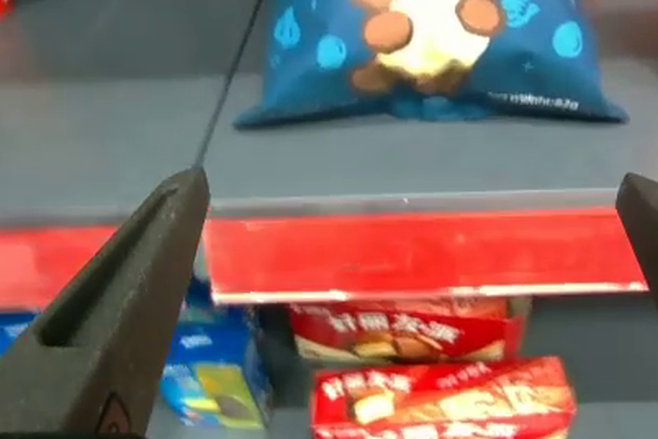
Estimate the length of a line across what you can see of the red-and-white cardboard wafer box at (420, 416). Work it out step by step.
Real size ≈ 22.2 cm
Endpoints: (311, 424), (574, 406)
Apparent size = √((574 - 311)² + (424 - 406)²) = 264 px
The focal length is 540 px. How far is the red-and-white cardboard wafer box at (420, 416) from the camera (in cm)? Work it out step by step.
Distance = focal length × real size / apparent size = 540 × 22.2 / 264 = 45.4 cm
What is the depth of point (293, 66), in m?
0.255
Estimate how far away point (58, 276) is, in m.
0.257
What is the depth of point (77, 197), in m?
0.260
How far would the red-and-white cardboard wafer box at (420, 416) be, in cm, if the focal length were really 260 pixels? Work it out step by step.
Distance = focal length × real size / apparent size = 260 × 22.2 / 264 = 21.9 cm
